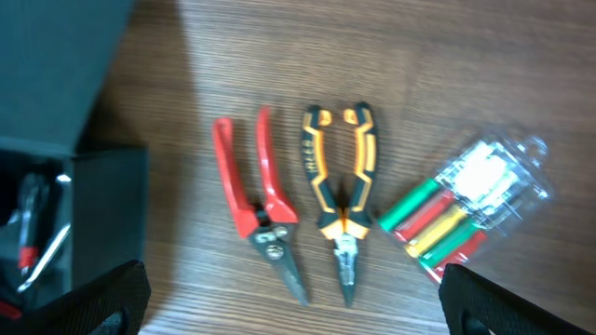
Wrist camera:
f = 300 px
Please state how far the lid at x=60, y=33 has to travel left/right, up/down and forward/back, in directions relative to the camera, to get to the orange-and-black pliers at x=265, y=222. Round it.
5 inches to the right, 5 inches down and 2 inches forward
Tell me whether the screwdriver case at x=462, y=210 is left or right of the lid in the image.
right
Looking at the frame, which way is the screwdriver case at x=462, y=210 from the lid, up or down?
down
